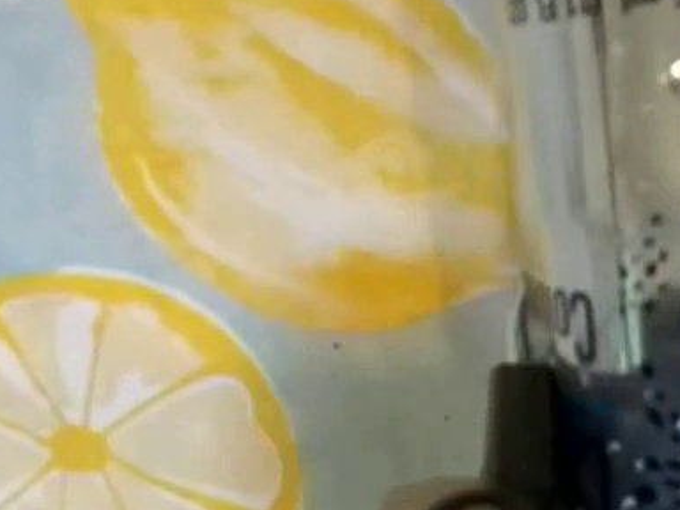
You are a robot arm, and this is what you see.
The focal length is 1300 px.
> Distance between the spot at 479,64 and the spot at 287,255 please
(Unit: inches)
1.8 in
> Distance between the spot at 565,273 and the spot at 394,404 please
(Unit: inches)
2.5 in
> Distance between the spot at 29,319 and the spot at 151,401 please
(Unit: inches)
1.0 in
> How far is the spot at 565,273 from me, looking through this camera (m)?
0.155 m
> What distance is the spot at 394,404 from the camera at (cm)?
21.2 cm
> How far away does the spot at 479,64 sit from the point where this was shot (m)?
0.196 m
